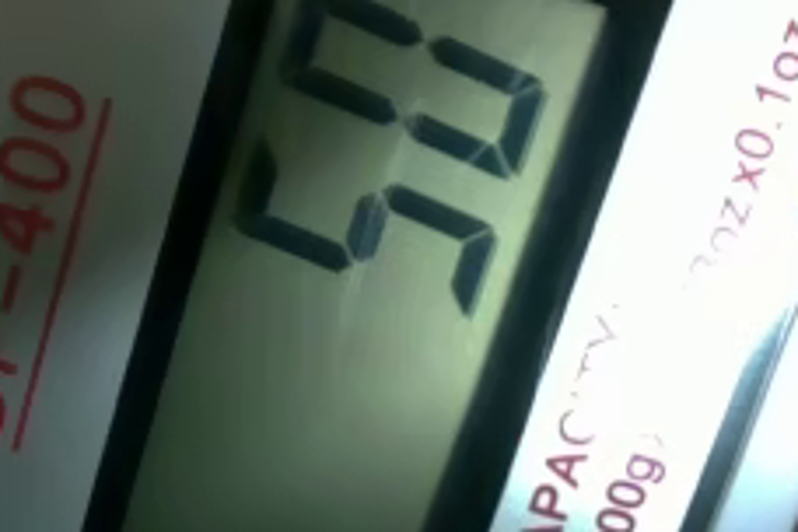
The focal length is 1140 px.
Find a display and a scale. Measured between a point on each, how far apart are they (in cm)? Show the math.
Display: pixel (425, 54), depth: about 7.0 cm
Scale: pixel (162, 194), depth: about 7.0 cm
Offset in the image plane: about 1.8 cm
Depth offset = 7.0 - 7.0 = 0.0 cm
Total distance = sqrt(offset in the image plane^2 + depth offset^2) = sqrt(1.8^2 + 0.0^2) = 1.8 cm
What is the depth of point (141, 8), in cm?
6.8
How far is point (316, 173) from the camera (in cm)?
7.1
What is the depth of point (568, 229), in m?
0.073
